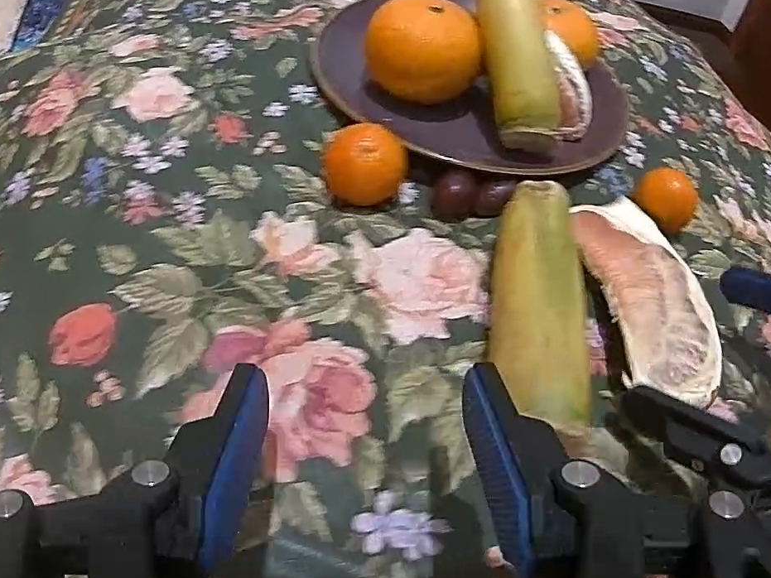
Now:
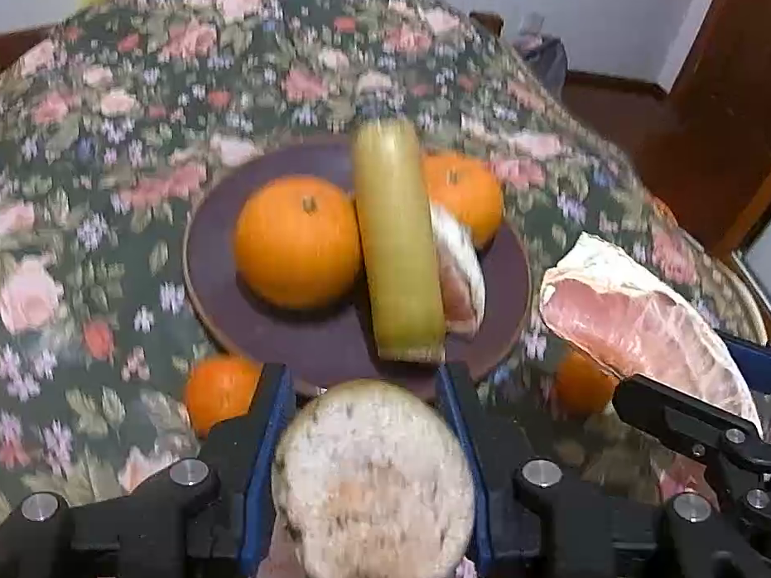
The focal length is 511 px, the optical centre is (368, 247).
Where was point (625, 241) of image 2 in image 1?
[702, 104]
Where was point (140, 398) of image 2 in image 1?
[274, 170]
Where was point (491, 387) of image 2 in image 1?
[599, 181]
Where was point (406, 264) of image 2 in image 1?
[528, 59]
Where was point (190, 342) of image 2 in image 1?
[321, 129]
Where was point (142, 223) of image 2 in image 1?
[266, 44]
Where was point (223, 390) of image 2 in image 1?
[367, 146]
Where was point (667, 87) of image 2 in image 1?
[731, 26]
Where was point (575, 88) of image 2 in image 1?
hidden
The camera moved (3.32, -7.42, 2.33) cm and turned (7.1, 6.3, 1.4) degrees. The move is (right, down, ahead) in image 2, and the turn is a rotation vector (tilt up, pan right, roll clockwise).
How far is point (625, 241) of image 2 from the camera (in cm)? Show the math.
Match in image 1: (702, 104)
Lens distortion: too large to triangulate
Depth ≈ 35.9 cm
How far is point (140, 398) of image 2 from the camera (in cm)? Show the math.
Match in image 1: (274, 170)
Lens distortion: too large to triangulate
Depth ≈ 20.7 cm
